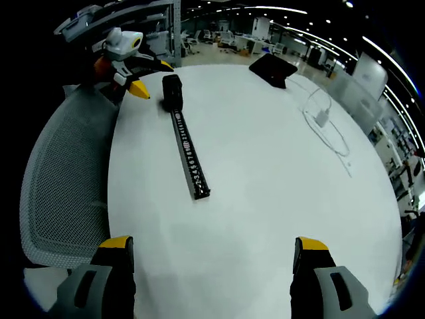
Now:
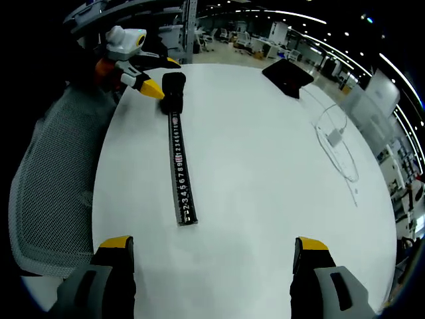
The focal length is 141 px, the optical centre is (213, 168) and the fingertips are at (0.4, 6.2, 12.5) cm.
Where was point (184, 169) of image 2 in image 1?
[194, 156]
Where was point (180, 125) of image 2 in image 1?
[183, 119]
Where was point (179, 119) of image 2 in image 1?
[181, 114]
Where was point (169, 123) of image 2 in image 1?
[172, 119]
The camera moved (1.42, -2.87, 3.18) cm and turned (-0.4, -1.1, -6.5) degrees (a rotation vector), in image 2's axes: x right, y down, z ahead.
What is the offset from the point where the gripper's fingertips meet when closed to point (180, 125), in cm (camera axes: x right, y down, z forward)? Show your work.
Match in image 1: (183, 119)
Lens distortion: too large to triangulate
Estimated depth ≈ 24.4 cm
Right of the camera ≈ -6.1 cm
Down from the camera ≈ -7.9 cm
From the fingertips = (right, down, depth) − fingertips = (-6.1, -7.9, 24.4) − (0.4, 6.2, 12.5) = (-6.5, -14.1, 11.9) cm
Would the fingertips close on that exact spot? no
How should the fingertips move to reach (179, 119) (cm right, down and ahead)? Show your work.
Match in image 1: (181, 114)
Lens distortion: small
With the camera's turn undone = (181, 114) rotated by (0.4, 1.1, 6.5) degrees = (190, 110)
Disparity in x = 190 − 179 = 11 px
Pixels from centre = 190 − 213 = -23 px
Depth = (focal length × move right − pixels from centre × move ahead) ÷ disparity = (141 × 1.42 − (-23) × 3.18) ÷ 11 = (200.22 − (-73.14)) ÷ 11 = 273.36 ÷ 11 = 24.9 cm
Right of the camera ≈ -6.4 cm
Down from the camera ≈ -9.3 cm
From the fingertips = (right, down, depth) − fingertips = (-6.4, -9.3, 24.9) − (0.4, 6.2, 12.5) = (-6.8, -15.5, 12.4) cm
Would the fingertips close on that exact spot? no
